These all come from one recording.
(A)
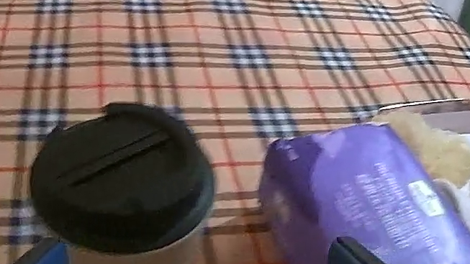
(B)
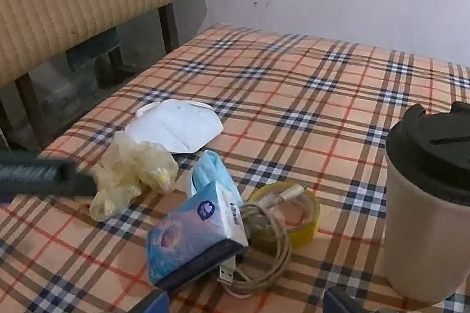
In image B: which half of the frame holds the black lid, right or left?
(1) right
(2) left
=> 1
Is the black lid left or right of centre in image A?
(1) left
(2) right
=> 1
